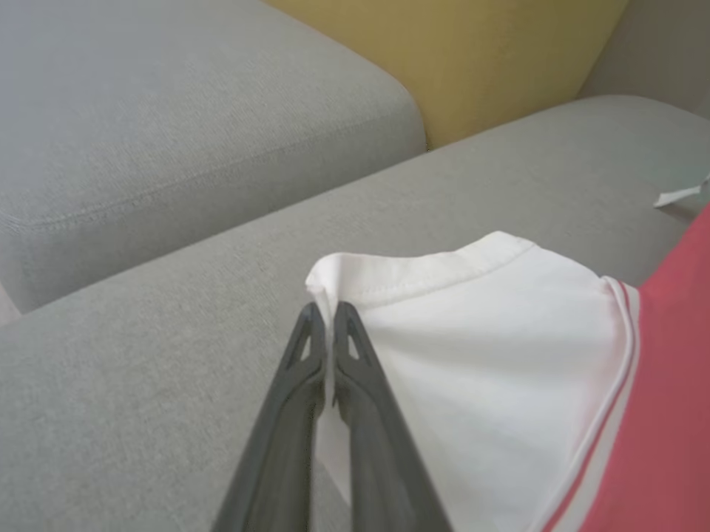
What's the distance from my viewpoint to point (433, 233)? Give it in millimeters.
270mm
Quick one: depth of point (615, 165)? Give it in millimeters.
363mm
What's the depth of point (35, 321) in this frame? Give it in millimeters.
208mm
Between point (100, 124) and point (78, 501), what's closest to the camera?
point (78, 501)
